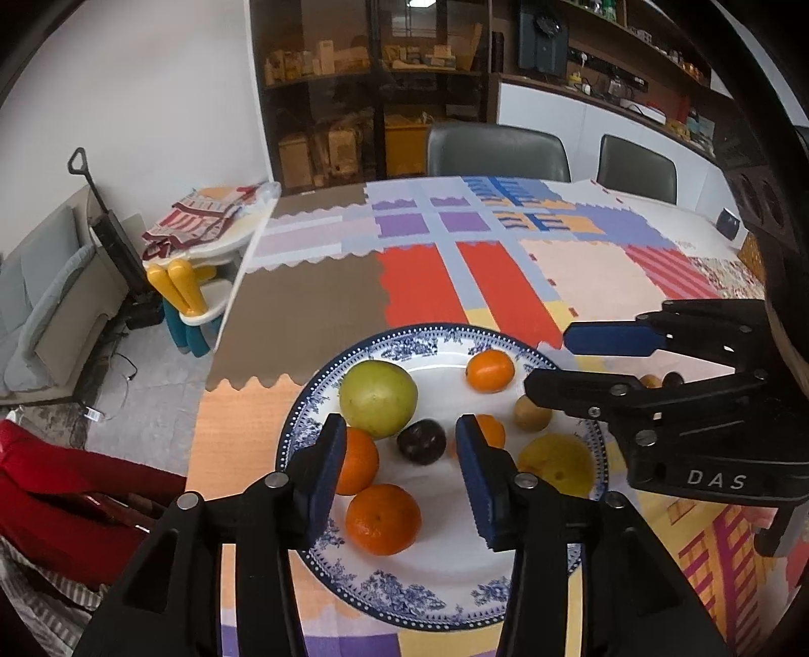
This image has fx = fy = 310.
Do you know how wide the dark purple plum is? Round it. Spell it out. one inch
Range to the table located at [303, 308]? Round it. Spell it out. twelve inches
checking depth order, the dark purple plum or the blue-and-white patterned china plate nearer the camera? the blue-and-white patterned china plate
